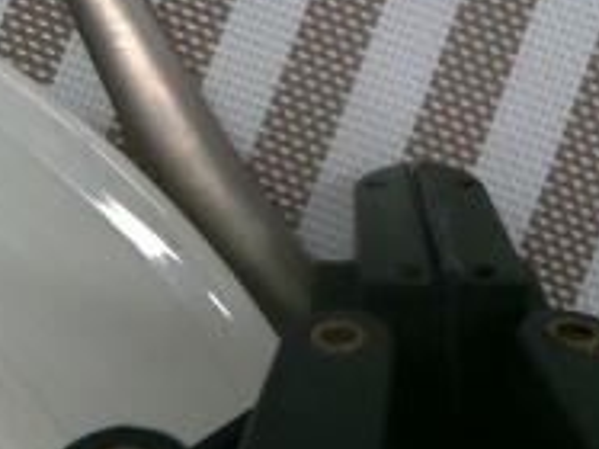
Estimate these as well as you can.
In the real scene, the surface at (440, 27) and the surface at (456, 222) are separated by 40 mm, point to point.
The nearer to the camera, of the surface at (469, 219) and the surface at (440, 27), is the surface at (469, 219).
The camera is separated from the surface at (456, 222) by 82 mm.
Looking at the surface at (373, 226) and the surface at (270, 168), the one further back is the surface at (270, 168).
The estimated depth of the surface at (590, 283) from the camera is 108 mm.
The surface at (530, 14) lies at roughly 107 mm from the camera.
